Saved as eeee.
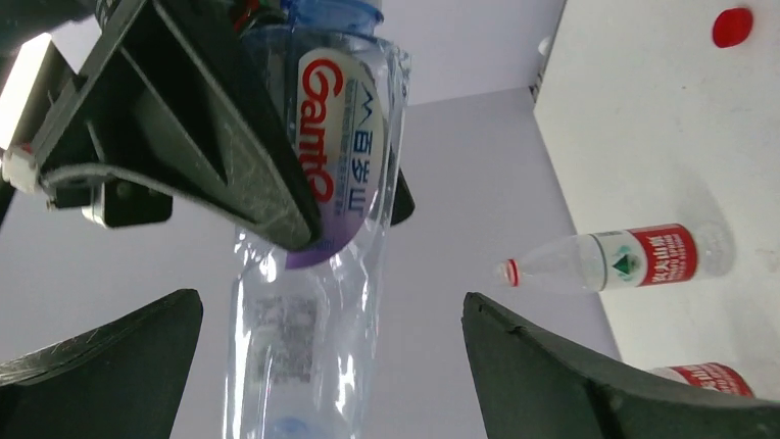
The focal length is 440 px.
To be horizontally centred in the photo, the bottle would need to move left.
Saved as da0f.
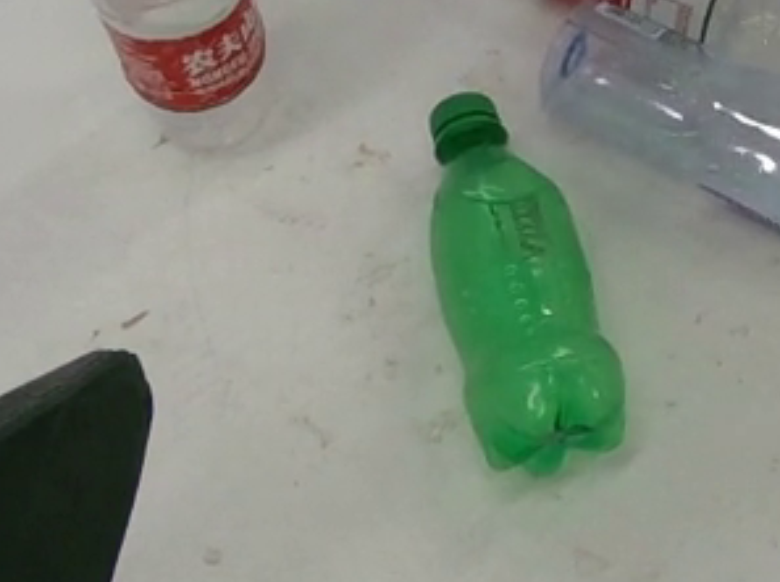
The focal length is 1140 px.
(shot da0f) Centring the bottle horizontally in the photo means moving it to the left.
